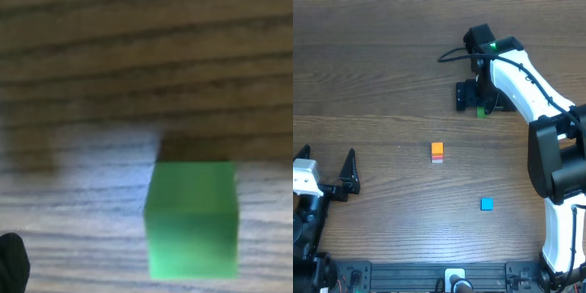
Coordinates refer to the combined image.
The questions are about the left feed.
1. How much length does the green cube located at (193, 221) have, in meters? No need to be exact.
About 0.04 m.
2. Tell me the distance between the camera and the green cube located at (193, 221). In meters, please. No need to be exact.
About 0.10 m.
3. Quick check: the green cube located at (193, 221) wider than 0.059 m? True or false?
False.
